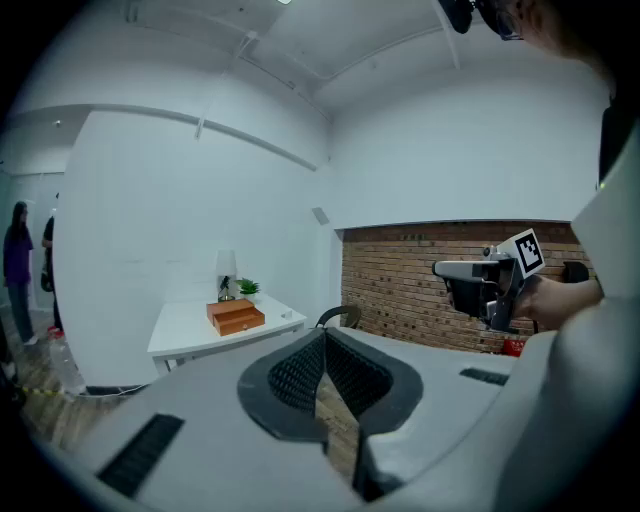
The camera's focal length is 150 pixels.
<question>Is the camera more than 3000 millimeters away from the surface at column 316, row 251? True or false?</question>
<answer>False</answer>
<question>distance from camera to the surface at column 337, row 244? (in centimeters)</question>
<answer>179.1 centimeters</answer>
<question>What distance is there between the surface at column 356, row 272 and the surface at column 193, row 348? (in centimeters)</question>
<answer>156.4 centimeters</answer>
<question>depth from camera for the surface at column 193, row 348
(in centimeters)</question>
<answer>44.8 centimeters</answer>
